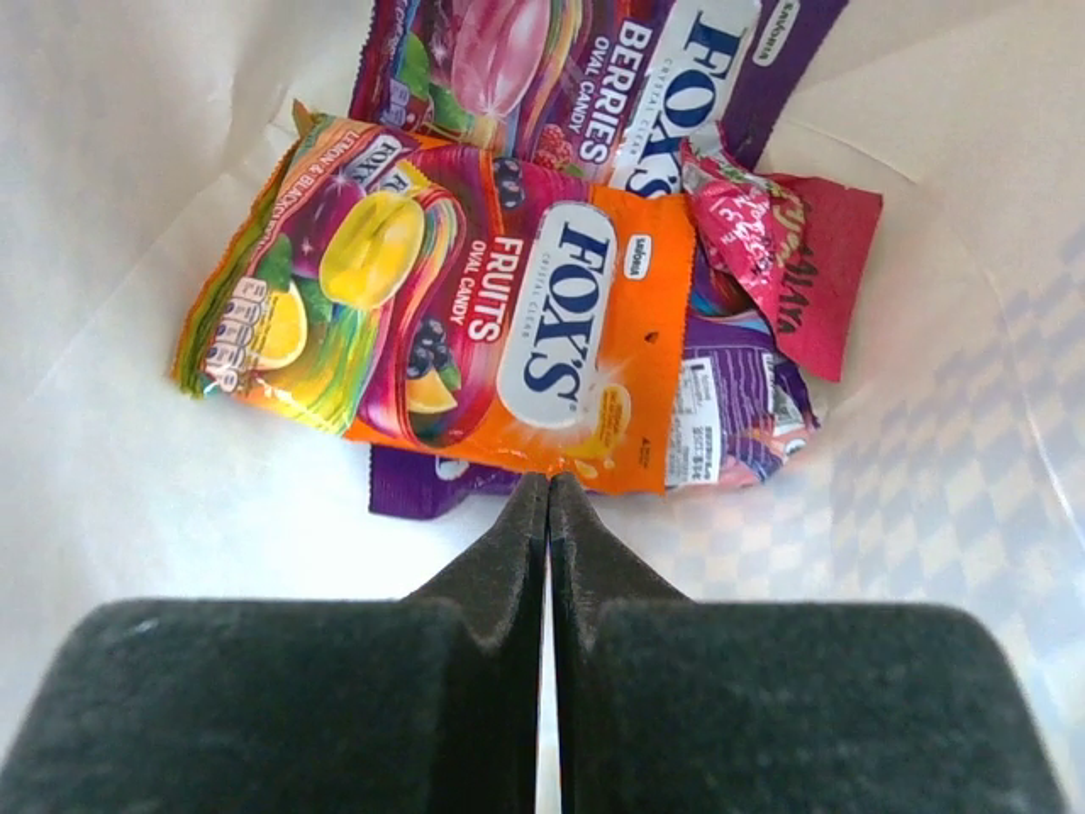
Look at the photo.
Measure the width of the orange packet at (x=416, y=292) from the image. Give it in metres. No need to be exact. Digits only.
0.18
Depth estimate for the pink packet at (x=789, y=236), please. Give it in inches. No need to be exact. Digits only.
10
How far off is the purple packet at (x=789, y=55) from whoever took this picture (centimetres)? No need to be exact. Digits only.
25
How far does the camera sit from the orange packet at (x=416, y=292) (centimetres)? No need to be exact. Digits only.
25
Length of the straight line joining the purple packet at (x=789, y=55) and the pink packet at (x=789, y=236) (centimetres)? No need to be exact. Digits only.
7
